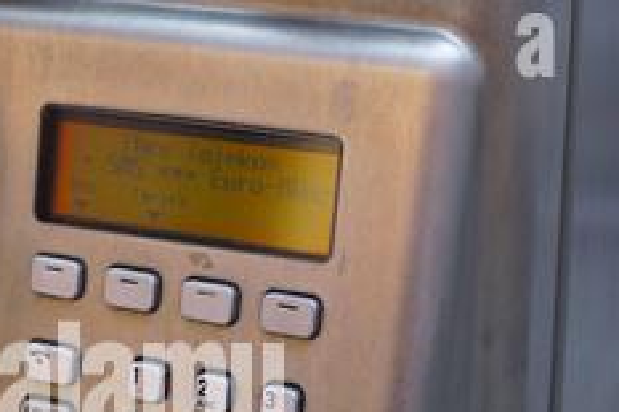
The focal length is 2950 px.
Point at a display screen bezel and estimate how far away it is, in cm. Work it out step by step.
Pixel: (179, 128)
Edge pixels: (38, 155), (338, 190)
Size in the image = √((338 − 38)² + (190 − 155)²) = 302 px
Actual size ≈ 10.2 cm
Distance = focal length × actual size / size in the image = 2950 × 10.2 / 302 = 99.6 cm
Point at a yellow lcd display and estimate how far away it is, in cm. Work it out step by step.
Pixel: (189, 182)
Edge pixels: (41, 160), (336, 200)
Size in the image = √((336 − 41)² + (200 − 160)²) = 298 px
Actual size ≈ 9.9 cm
Distance = focal length × actual size / size in the image = 2950 × 9.9 / 298 = 98.0 cm
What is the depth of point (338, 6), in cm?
96.8
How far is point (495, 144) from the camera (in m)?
0.947
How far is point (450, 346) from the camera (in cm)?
95.5
